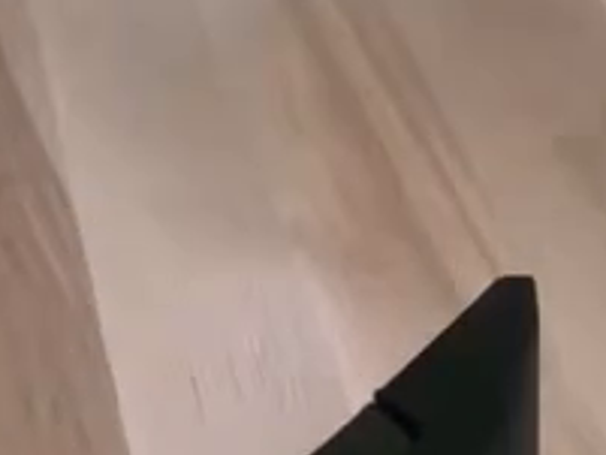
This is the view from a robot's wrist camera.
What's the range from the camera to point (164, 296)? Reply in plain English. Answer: Point (164, 296) is at a depth of 9.0 in.
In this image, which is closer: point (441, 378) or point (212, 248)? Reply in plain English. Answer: Checking point (441, 378) against point (212, 248), the one with less depth is point (441, 378).
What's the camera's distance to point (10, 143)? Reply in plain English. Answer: In this image, the depth of point (10, 143) is roughly 10.3 in.
